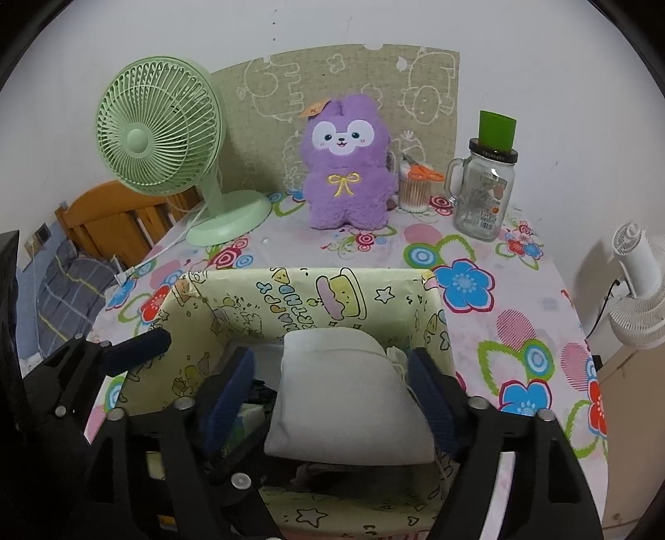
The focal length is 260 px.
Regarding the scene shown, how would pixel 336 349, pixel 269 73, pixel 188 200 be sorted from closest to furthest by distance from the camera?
1. pixel 336 349
2. pixel 269 73
3. pixel 188 200

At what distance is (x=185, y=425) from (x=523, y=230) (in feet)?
1.630

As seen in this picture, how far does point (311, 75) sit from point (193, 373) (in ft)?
1.499

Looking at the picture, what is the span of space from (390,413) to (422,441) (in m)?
0.020

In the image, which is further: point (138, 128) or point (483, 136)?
point (483, 136)

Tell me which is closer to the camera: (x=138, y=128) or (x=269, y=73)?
(x=138, y=128)

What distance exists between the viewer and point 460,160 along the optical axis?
12.12 inches

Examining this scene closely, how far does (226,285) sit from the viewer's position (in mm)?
186

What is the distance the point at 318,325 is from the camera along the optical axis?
0.200 metres

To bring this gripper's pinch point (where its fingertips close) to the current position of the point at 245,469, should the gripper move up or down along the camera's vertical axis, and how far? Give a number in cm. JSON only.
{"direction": "down", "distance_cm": 3.5}

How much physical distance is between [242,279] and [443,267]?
0.241 metres

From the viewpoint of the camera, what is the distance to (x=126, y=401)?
0.375 ft

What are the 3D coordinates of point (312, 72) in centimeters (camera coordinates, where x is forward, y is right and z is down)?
(32.0, -3.0, -35.5)

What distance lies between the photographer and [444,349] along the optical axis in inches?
4.84

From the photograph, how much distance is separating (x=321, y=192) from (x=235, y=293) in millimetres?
217

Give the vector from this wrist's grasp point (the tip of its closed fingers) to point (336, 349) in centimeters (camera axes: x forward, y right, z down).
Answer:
(0.6, 0.2, -0.1)

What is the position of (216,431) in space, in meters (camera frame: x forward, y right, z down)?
(0.068, -0.037, 0.048)

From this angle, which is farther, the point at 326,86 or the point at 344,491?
the point at 326,86

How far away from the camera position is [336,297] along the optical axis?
178 mm

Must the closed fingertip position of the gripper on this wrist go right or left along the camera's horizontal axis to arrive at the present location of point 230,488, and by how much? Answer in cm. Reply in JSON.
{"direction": "left", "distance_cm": 3.6}

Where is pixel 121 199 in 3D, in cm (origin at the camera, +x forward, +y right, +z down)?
(53.4, -61.7, -25.0)

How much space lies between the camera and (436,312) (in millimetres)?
140

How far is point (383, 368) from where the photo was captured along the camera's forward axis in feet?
0.406

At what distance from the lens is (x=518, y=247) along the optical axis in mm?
316

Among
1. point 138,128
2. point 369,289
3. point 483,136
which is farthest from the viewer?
point 483,136

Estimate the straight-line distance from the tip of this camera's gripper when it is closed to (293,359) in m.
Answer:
0.021

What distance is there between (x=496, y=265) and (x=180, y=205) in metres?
0.642
